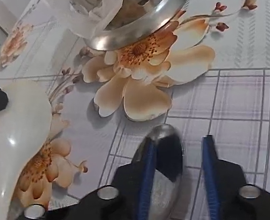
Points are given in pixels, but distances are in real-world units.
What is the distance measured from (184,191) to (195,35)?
0.376 feet

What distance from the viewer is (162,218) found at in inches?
4.61

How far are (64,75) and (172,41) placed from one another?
0.112 meters

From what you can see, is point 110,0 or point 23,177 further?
point 23,177

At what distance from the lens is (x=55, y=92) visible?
230mm

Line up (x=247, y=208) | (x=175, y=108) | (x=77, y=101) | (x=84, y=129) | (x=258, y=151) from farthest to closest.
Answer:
(x=77, y=101)
(x=84, y=129)
(x=175, y=108)
(x=258, y=151)
(x=247, y=208)

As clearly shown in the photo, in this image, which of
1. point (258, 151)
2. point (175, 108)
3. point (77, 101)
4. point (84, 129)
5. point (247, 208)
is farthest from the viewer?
point (77, 101)

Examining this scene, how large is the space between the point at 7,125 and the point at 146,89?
129mm

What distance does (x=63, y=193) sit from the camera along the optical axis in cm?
16.5

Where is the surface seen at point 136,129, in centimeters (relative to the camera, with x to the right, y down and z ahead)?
(0.1, 1.3, 16.2)

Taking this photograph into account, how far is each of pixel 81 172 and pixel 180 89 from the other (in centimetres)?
8.9

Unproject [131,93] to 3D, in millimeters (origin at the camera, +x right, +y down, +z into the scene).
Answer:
(-3, -12, 179)

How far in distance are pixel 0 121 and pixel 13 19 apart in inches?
59.04

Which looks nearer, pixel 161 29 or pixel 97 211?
pixel 97 211

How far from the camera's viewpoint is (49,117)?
20.5 centimetres

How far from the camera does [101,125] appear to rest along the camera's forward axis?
178 millimetres

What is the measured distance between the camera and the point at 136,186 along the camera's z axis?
0.087m

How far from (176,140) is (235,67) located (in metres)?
0.061

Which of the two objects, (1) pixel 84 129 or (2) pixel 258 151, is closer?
(2) pixel 258 151

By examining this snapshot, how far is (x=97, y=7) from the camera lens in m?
0.178

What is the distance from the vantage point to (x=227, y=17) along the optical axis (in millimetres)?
170

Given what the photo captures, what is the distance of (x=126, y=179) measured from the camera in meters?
0.091

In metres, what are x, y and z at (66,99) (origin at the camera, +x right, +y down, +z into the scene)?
(-0.061, -0.008, 0.215)
